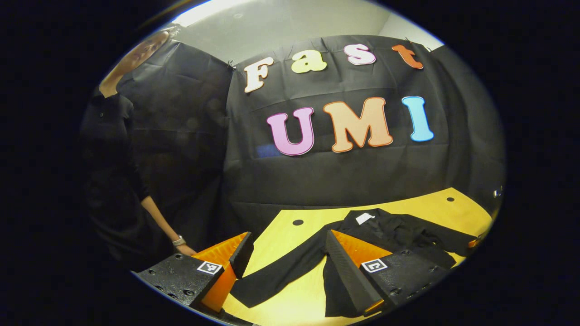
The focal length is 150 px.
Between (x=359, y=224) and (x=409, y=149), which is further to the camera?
(x=409, y=149)

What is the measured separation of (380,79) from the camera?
55.3cm

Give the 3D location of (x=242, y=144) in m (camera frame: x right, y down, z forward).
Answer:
(-0.341, -0.163, 0.976)

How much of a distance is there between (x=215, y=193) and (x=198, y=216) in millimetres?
215

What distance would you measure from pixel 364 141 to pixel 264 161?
0.622 m

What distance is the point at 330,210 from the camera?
0.679m

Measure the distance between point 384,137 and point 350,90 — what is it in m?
0.348

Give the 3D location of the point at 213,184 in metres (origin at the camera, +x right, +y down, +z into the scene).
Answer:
(-0.488, 0.143, 0.811)

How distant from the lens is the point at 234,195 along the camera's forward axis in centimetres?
95.4

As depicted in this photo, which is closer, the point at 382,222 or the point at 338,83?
the point at 382,222

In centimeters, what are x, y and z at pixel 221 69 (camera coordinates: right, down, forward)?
(-58.8, -92.9, 86.7)

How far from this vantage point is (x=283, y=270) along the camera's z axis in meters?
0.317

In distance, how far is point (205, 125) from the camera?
30.87 inches

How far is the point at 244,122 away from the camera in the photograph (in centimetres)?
95.0

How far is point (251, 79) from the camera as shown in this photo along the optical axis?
2.890ft

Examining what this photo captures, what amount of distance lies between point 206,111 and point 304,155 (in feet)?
2.420

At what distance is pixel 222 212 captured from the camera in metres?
0.834

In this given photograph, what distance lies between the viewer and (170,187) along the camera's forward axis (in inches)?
19.87

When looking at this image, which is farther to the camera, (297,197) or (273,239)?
(297,197)

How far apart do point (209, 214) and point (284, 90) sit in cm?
100.2

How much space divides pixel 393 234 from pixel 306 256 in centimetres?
32.6

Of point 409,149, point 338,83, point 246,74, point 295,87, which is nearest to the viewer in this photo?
point 409,149

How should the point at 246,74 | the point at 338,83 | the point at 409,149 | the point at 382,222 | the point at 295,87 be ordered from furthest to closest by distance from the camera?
1. the point at 246,74
2. the point at 295,87
3. the point at 338,83
4. the point at 409,149
5. the point at 382,222
